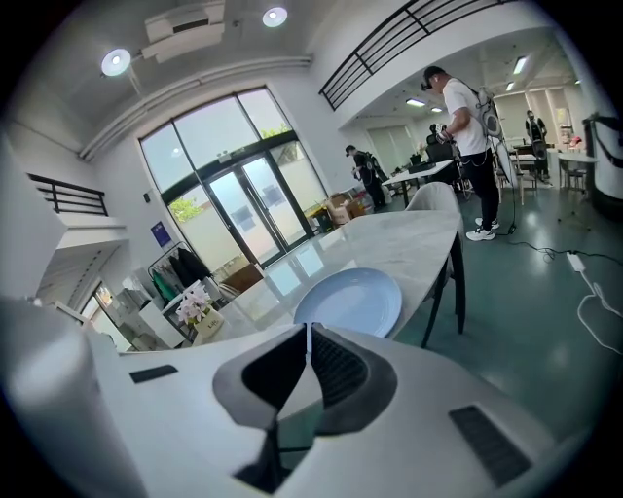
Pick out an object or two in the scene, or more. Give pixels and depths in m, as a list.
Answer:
- light blue plate (349, 300): 0.352 m

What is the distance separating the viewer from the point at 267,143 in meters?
2.966

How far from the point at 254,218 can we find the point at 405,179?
9.566 feet

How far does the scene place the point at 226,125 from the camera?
2.497 metres

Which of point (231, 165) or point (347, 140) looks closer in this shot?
point (231, 165)

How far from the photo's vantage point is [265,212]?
3.206 meters

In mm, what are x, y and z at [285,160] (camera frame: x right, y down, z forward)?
(-635, -2271, 3288)

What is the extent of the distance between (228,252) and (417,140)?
319.84 inches

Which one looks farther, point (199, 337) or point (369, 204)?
point (369, 204)

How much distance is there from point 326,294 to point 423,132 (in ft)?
25.373

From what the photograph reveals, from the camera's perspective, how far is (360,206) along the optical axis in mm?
3038

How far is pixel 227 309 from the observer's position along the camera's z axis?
25.43 inches

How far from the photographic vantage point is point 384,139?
4.237 m

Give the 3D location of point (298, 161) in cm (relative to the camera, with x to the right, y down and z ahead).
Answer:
(-33.0, -231.7, 341.8)

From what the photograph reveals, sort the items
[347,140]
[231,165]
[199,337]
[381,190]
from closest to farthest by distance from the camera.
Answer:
1. [199,337]
2. [231,165]
3. [381,190]
4. [347,140]

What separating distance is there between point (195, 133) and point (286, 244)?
135.66 inches

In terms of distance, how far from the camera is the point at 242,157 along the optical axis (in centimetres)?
279.5

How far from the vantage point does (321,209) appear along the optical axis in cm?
343.3
